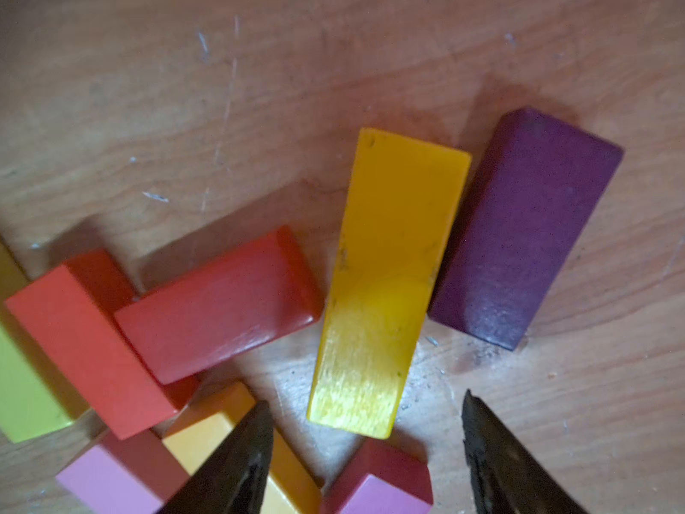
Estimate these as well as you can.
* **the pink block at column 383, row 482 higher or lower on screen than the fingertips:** lower
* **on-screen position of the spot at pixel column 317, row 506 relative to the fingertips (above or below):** below
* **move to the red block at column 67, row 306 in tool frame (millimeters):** 100 left, 30 up, 14 forward
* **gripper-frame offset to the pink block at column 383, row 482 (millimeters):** 5 right, 31 down, 3 back
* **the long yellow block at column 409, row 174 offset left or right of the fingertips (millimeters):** 10 right
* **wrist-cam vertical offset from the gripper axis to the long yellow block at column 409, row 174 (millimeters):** 71 up
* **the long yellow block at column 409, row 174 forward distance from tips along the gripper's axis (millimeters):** 12
